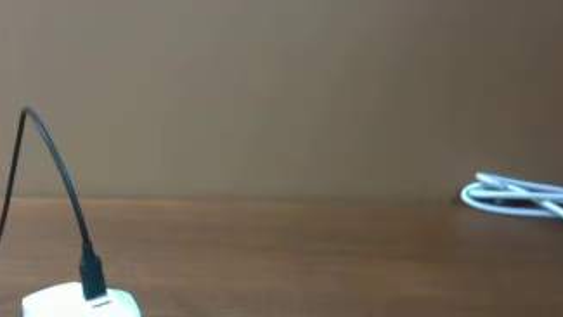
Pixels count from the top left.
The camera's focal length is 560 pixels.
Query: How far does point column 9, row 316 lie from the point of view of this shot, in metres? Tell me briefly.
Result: In this image, the depth of point column 9, row 316 is roughly 0.400 m.
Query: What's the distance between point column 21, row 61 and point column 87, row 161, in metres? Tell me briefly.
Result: The distance from point column 21, row 61 to point column 87, row 161 is 0.128 m.
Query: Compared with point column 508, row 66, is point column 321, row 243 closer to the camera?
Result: yes
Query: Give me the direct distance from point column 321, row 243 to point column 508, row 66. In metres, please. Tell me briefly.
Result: distance from point column 321, row 243 to point column 508, row 66 is roughly 0.282 m
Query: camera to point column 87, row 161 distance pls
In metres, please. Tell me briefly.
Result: The camera sees point column 87, row 161 at a depth of 0.615 m.
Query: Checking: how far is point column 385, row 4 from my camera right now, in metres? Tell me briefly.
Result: From the lens, point column 385, row 4 is about 0.609 m away.
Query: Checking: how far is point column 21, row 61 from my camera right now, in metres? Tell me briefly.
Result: The distance between the lens and point column 21, row 61 is 0.567 m.
